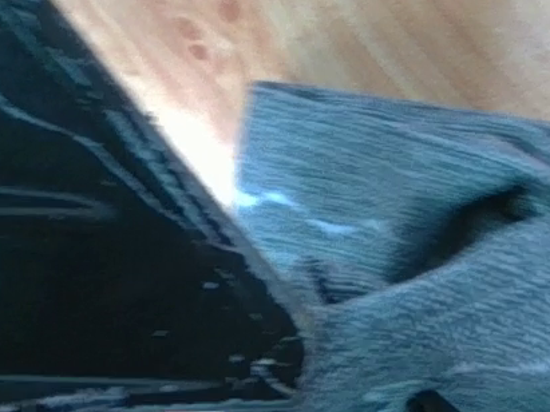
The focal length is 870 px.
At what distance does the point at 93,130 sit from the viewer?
0.309 feet

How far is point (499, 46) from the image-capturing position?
0.165m

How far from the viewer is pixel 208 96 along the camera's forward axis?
0.192 meters

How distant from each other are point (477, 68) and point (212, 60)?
2.25 inches

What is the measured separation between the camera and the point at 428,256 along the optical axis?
159mm

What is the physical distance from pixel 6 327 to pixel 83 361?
0.033 ft

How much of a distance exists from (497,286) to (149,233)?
6.9cm

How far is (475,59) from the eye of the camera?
0.547ft

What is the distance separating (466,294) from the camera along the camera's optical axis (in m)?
0.144

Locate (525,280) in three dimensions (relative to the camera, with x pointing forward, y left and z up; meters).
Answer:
(0.144, -0.042, -0.013)

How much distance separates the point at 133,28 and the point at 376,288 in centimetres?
8.4

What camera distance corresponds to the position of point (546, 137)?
6.23 inches

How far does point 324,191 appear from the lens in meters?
0.165

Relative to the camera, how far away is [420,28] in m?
0.171

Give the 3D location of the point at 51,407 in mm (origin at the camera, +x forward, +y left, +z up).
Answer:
(98, 26, -23)

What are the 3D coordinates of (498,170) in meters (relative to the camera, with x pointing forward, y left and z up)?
(0.154, -0.040, 0.006)
